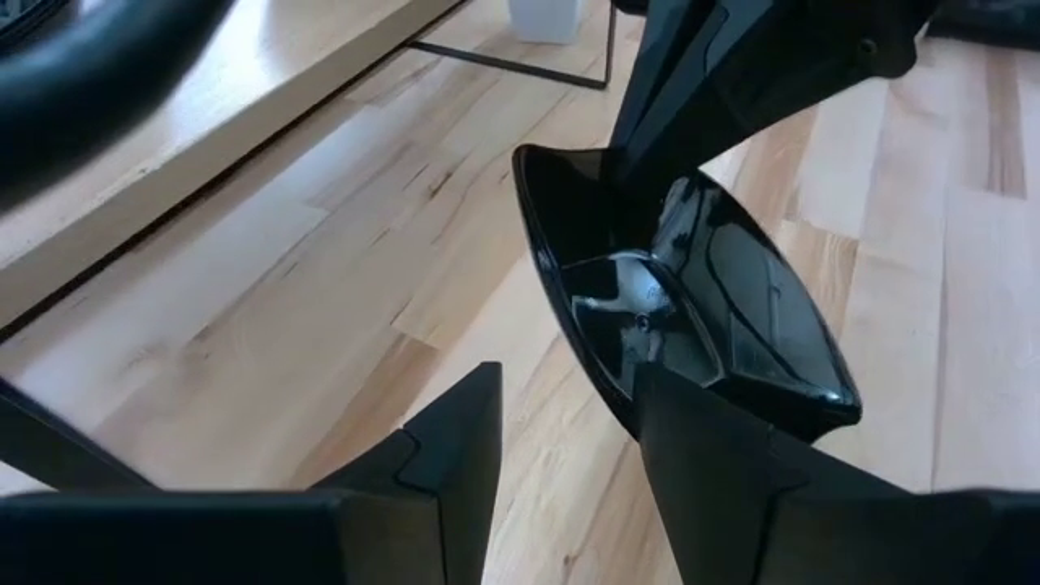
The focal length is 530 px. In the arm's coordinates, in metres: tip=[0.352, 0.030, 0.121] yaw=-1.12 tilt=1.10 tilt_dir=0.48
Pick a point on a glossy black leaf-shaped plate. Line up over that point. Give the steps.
Glossy black leaf-shaped plate: pixel (676, 291)
Where the gripper would land: (574, 571)
Gap right in the image ≈ 0.030 m
Gap up in the image ≈ 0.037 m
Image right, in the arm's axes = (cos(yaw), sin(yaw)) = (cos(-1.12), sin(-1.12)) = (0.436, -0.900)
Image up, in the arm's axes = (-sin(yaw), cos(yaw)) = (0.900, 0.436)
Move = gap right · image right + gap up · image up = 0.030 · (0.436, -0.900) + 0.037 · (0.900, 0.436) = (0.046, -0.011) m
Target = tip + move = (0.352, 0.030) + (0.046, -0.011) = (0.398, 0.019) m
Length of the move = √(0.046² + (-0.011)²) = 0.047 m
Lined up already (within 0.02 m)? 0.047 ≥ 0.02, so no
